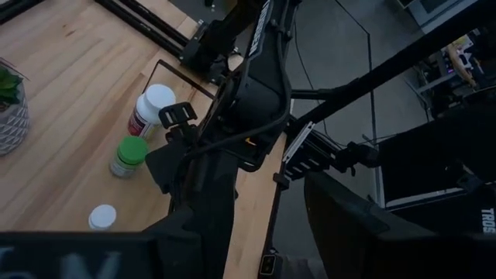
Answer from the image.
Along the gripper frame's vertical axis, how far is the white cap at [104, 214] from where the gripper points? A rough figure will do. 174 mm down.
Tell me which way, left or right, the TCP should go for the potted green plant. Left.
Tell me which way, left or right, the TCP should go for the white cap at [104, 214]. Left.
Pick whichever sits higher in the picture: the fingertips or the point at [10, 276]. The fingertips.
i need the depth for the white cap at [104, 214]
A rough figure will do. 373 mm.
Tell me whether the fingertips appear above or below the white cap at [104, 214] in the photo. Above.
